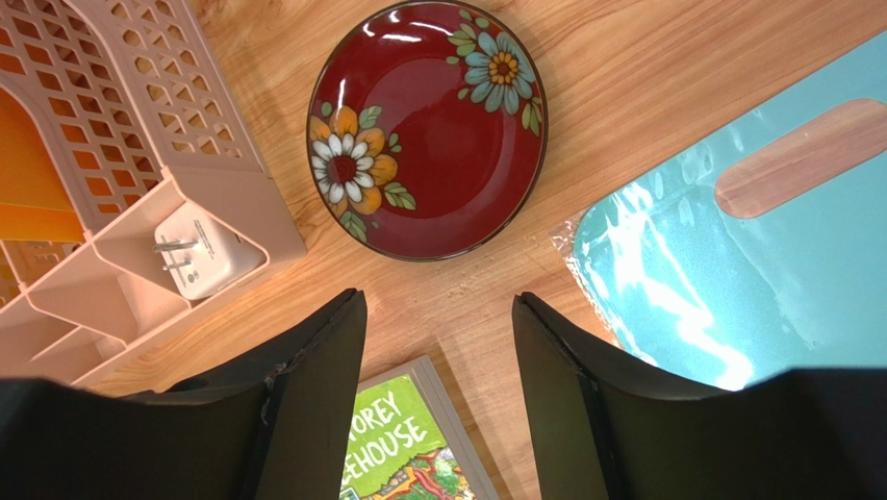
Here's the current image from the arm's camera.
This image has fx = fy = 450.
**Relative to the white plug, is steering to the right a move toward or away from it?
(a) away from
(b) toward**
(a)

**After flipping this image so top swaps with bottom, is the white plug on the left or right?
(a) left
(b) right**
(a)

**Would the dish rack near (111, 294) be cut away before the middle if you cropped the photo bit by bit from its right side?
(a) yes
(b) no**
(b)

